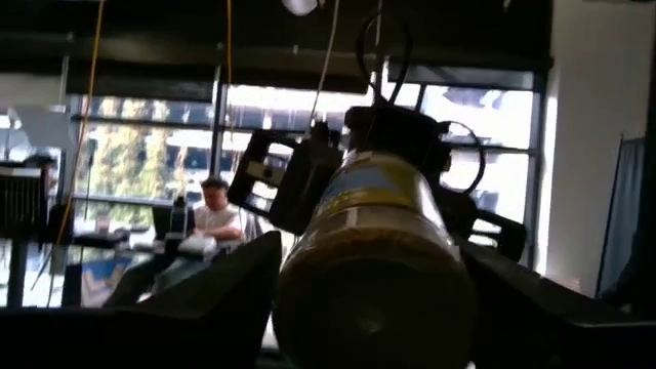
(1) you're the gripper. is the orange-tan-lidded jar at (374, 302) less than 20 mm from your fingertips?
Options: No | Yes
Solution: No
